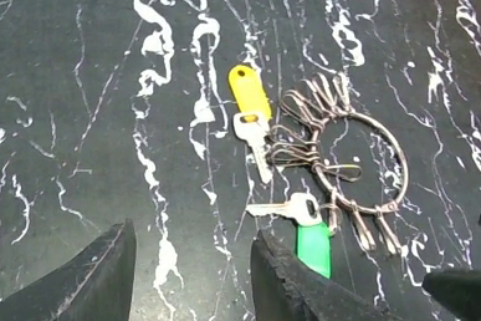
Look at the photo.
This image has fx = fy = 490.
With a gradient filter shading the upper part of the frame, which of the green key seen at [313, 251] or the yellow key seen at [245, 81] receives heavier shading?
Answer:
the yellow key
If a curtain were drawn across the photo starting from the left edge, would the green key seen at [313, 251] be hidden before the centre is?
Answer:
no
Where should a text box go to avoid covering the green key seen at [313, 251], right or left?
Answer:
left
